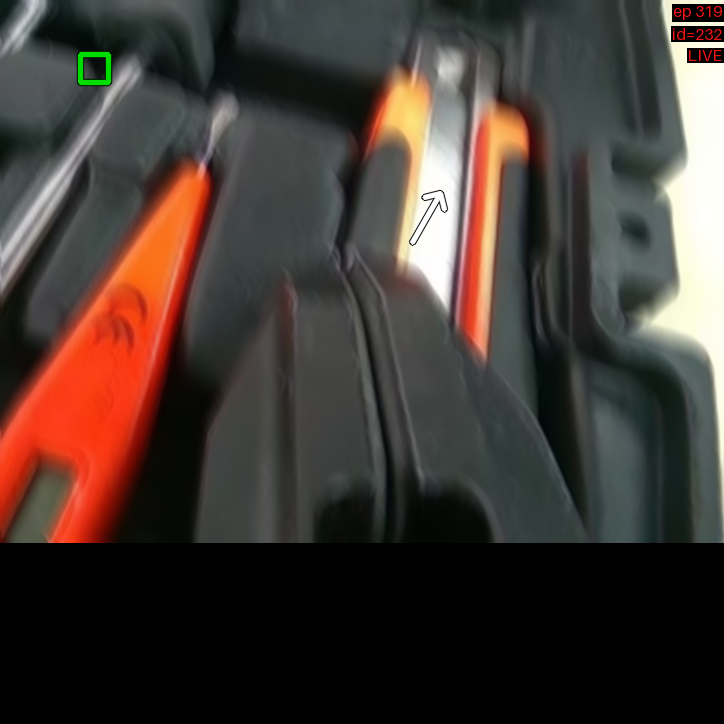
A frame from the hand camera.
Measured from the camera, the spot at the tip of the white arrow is 123 mm away.
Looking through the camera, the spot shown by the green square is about 131 mm away.
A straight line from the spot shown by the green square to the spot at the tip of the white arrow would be 69 mm long.
